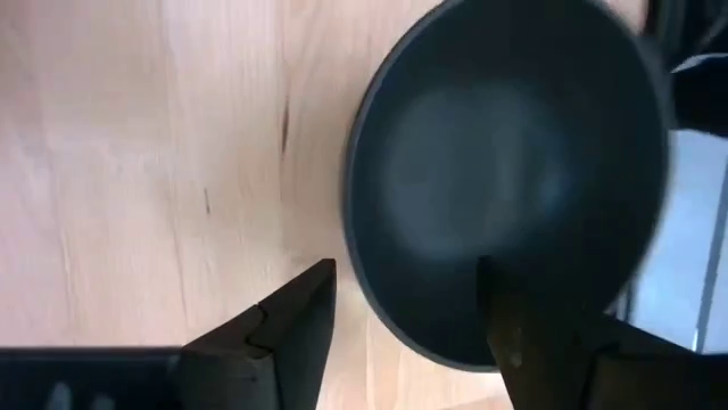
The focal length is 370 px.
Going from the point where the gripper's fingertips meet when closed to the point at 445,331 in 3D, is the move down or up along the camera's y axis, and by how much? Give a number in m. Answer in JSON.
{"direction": "down", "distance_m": 0.039}

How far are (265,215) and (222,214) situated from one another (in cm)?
2.2

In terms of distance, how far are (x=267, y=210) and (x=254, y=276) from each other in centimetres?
3.7

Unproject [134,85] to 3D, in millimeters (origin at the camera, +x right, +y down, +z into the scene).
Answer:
(-106, -56, 167)

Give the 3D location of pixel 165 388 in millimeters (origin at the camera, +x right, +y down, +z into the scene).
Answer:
(-20, 18, 36)

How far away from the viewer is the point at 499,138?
213 mm

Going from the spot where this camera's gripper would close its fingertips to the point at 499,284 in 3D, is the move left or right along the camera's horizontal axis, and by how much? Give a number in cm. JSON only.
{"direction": "right", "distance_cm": 2.0}

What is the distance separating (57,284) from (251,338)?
16.6 cm

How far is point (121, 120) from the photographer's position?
0.548 ft

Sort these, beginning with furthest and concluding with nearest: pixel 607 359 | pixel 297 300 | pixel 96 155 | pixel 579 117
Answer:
1. pixel 579 117
2. pixel 96 155
3. pixel 297 300
4. pixel 607 359

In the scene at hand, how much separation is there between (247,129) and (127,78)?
0.056 metres

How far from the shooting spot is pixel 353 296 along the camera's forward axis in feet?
0.727

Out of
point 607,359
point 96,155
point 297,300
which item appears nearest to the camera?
point 607,359

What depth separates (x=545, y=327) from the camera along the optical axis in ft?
0.218

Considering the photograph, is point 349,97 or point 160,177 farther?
point 349,97

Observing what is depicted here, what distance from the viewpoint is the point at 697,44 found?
26.7 cm

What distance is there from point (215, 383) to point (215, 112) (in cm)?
16.5

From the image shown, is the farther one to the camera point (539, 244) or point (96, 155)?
point (539, 244)

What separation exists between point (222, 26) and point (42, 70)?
77 mm

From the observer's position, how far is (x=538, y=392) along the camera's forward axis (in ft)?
0.219

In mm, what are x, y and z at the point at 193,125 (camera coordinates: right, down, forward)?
(-84, -40, 178)

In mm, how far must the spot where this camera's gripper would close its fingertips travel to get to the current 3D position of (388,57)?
75

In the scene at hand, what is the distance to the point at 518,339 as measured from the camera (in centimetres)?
7.3

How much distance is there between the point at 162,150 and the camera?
0.175 meters

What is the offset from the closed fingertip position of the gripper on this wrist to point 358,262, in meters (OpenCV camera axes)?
(-0.013, 0.001, 0.030)

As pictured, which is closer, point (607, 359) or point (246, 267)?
point (607, 359)

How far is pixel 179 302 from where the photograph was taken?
0.618 feet
